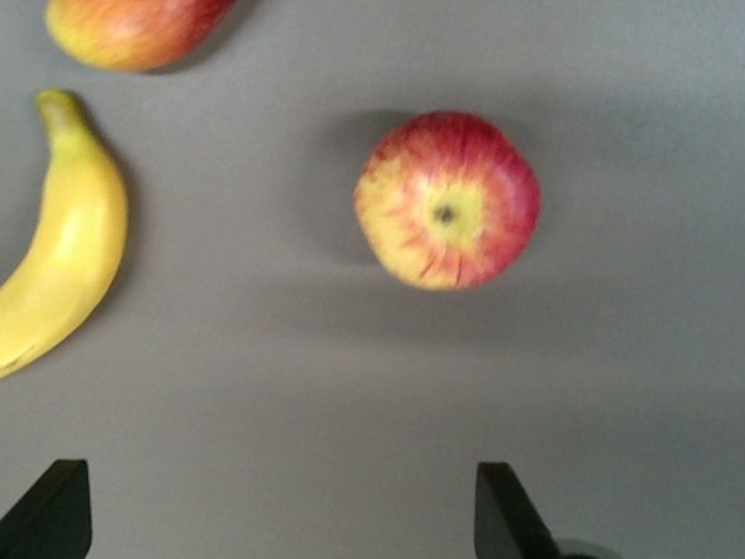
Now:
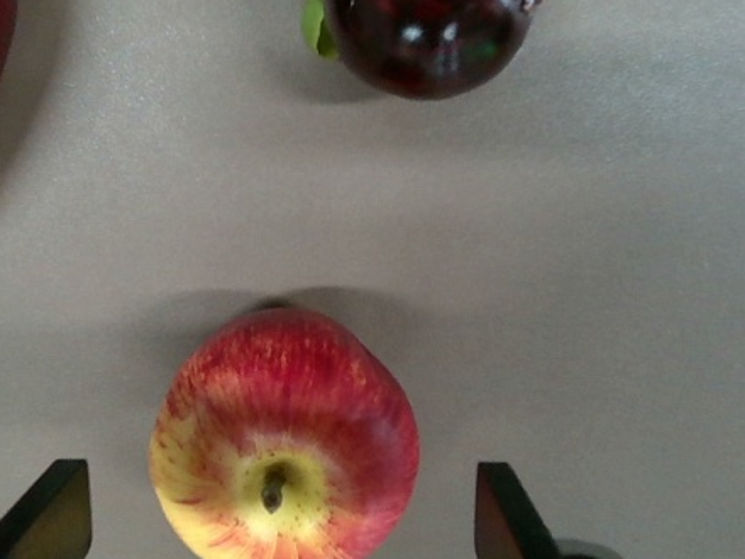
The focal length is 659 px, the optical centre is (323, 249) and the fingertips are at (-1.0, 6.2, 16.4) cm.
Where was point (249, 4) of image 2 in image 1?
out of view
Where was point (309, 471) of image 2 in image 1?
[471, 201]
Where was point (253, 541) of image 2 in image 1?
[430, 245]
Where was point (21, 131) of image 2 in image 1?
out of view
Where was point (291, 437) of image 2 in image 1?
[464, 172]
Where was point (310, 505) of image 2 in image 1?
[469, 226]
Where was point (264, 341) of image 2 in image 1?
[445, 117]
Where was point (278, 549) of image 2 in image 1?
[446, 253]
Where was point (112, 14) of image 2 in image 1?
out of view
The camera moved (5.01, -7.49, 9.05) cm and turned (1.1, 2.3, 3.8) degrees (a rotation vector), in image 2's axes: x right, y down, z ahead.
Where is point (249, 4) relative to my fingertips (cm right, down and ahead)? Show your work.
In image 1: out of view, so can't triangulate
Depth ≈ 19.9 cm
Right of the camera = (x - centre x) * depth / focal length = (249 - 323) * 19.9 / 659 = -2.2 cm
Down from the camera = (y - centre y) * depth / focal length = (4 - 249) * 19.9 / 659 = -7.4 cm
Offset = (right, down, depth) - fingertips = (-2.2, -7.4, 19.9) - (-1.0, 6.2, 16.4) = (-1.2, -13.6, 3.5) cm
Would the fingertips close on that exact spot? no
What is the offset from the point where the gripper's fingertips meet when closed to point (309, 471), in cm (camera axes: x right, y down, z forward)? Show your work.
In image 1: (471, 201)
Lens distortion: small
Corrected for the turn = (471, 201) rotated by (-1.1, -2.3, -3.8) degrees = (440, 205)
Shift in y = 205 - 471 = -266 px
Pixels from centre = 205 - 249 = -44 px
Depth = (focal length * move down - pixels from centre * move ahead) / shift = (659 * (-7.49) - (-44) * 9.05) / (-266) = (-4935.91 - (-398.2)) / (-266) = -4537.71 / (-266) = 17.1 cm
Right of the camera = (x - centre x) * depth / focal length = (309 - 323) * 17.1 / 659 = -0.4 cm
Down from the camera = (y - centre y) * depth / focal length = (471 - 249) * 17.1 / 659 = 5.8 cm
Offset = (right, down, depth) - fingertips = (-0.4, 5.8, 17.1) - (-1.0, 6.2, 16.4) = (0.6, -0.4, 0.7) cm
Would the fingertips close on that exact spot? maybe
